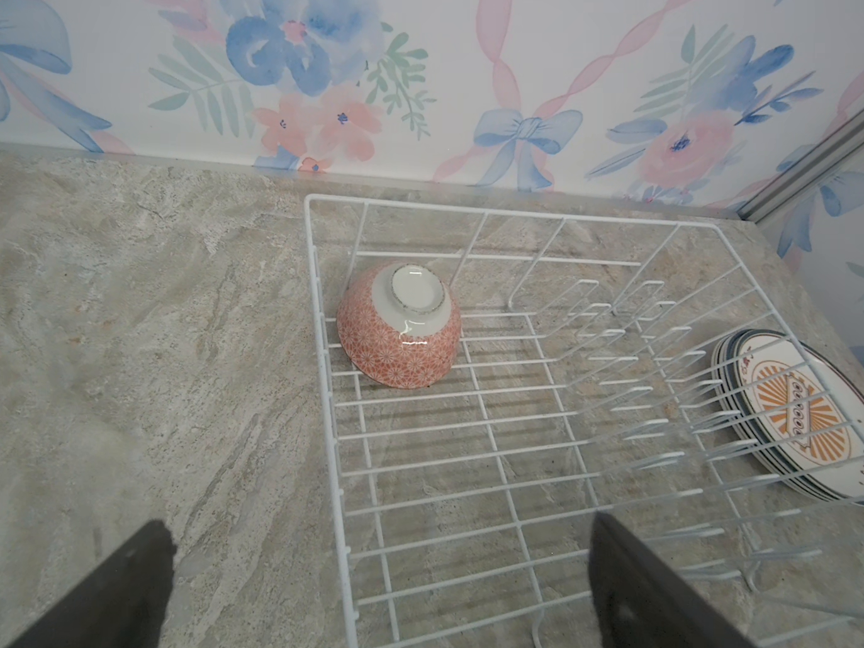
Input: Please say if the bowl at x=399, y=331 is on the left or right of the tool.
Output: right
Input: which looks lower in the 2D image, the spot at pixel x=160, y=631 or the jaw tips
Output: the spot at pixel x=160, y=631
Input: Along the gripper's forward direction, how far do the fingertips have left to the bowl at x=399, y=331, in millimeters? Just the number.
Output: 229
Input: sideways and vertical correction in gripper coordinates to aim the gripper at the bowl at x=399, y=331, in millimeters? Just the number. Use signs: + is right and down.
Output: [25, 85]
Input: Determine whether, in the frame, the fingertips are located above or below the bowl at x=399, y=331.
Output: below
